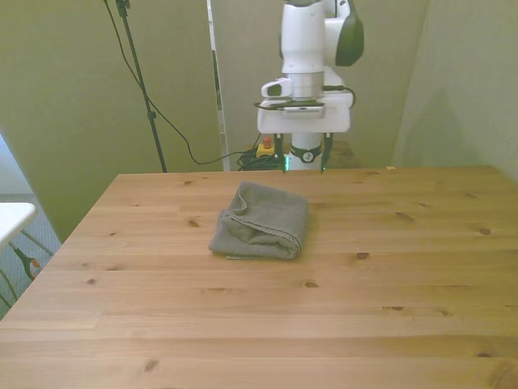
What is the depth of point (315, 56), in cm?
61.7
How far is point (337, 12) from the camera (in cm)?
73.2
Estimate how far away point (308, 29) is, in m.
0.594
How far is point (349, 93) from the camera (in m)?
0.671
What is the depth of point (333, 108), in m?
0.676
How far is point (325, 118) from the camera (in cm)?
68.5
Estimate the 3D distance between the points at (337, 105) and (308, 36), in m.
0.150
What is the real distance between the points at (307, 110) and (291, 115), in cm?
3.6
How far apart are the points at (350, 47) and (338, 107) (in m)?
0.126
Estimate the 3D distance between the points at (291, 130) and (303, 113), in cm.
4.4
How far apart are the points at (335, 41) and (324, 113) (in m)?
0.150
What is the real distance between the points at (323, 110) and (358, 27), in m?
0.183
